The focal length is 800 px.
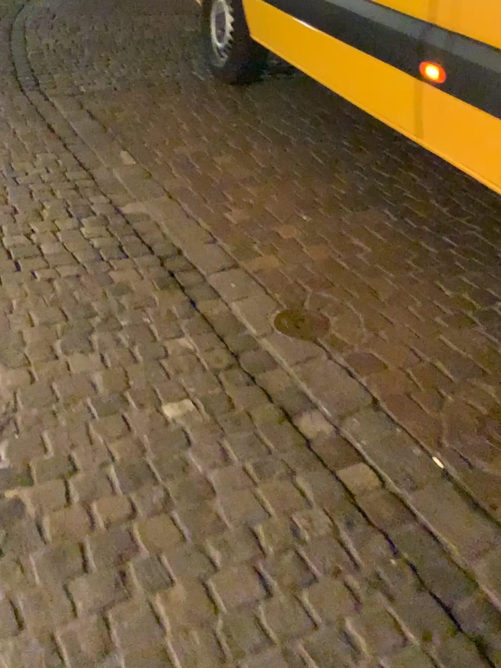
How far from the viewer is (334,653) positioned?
1.52 metres

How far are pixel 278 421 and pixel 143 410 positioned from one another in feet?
1.17

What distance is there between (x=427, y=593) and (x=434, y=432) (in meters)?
0.53

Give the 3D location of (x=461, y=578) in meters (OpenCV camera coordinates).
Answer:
(0.44, 0.51, 1.70)

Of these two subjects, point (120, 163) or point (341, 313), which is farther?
point (120, 163)

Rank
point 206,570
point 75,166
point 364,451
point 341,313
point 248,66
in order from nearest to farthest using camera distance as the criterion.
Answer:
point 206,570 < point 364,451 < point 341,313 < point 75,166 < point 248,66

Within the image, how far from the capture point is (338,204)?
337cm

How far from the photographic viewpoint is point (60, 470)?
74.3 inches

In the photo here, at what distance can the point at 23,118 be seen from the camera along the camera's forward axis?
4.20m

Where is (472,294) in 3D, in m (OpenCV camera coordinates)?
(0.75, -0.13, 2.71)

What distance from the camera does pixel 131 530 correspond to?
1745 mm

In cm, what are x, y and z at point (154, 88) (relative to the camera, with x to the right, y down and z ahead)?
(-58, -149, 475)

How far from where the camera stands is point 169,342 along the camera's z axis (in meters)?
2.40

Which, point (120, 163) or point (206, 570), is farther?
point (120, 163)

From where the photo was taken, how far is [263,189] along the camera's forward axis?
3496mm

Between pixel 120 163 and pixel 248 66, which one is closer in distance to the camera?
pixel 120 163

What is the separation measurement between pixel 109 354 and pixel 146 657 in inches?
40.2

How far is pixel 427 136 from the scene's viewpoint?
9.73 ft

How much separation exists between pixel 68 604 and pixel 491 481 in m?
1.03

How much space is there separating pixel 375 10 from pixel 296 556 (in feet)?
7.39

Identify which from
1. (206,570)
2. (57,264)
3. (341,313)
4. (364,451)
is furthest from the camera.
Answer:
(57,264)

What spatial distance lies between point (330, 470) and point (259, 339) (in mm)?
604

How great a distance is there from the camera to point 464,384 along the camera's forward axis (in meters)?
2.28
